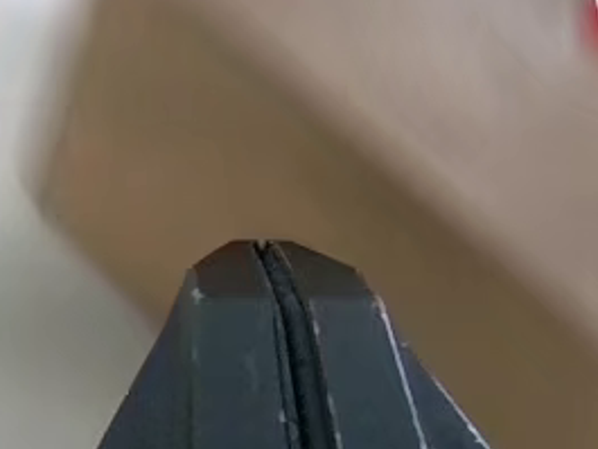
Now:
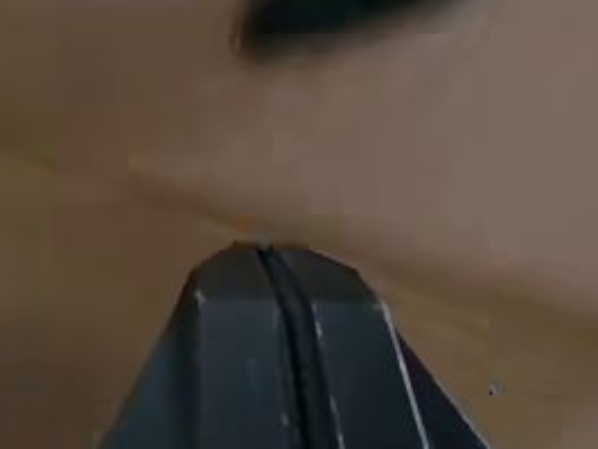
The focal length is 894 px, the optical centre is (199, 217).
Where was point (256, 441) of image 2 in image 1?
on the gripper
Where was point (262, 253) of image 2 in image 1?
on the gripper
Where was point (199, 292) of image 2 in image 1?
on the gripper
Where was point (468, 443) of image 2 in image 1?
on the gripper
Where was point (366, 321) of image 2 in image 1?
on the gripper
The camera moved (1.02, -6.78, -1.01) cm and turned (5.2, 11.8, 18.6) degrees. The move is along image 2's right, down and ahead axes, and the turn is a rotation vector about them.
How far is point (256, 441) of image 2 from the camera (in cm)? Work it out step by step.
Same point in image 1: it moves with the camera, so can't triangulate
Depth ≈ 6.1 cm
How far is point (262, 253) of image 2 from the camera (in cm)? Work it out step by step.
Same point in image 1: it moves with the camera, so can't triangulate
Depth ≈ 8.9 cm
